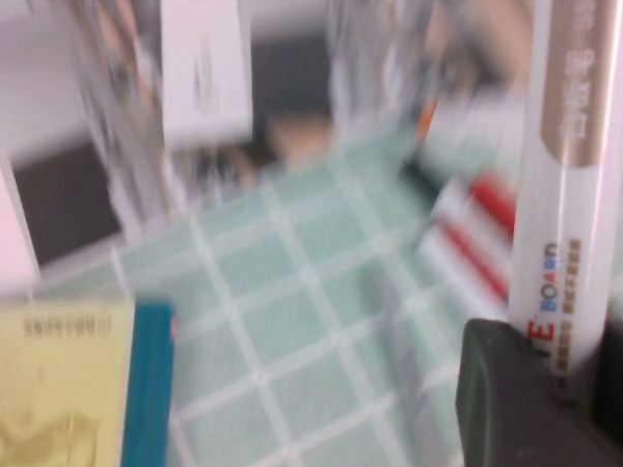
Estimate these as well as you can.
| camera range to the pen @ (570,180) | 9.7 cm |
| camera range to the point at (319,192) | 40.3 cm |
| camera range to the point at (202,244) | 38.4 cm |
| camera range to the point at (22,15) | 46.1 cm |
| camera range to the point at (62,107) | 42.4 cm |
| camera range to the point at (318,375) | 34.8 cm |
